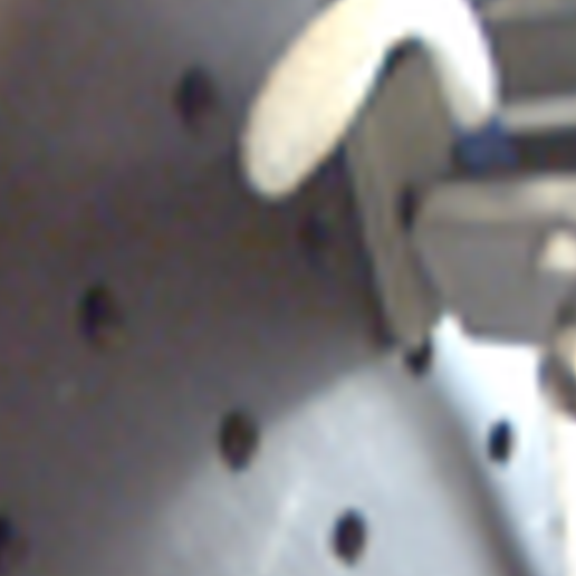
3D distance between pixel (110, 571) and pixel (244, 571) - 2.0 centimetres
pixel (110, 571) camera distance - 12.1 centimetres
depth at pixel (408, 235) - 14.6 centimetres
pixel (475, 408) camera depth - 16.0 centimetres
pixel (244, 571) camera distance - 13.3 centimetres
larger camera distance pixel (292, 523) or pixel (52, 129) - pixel (292, 523)
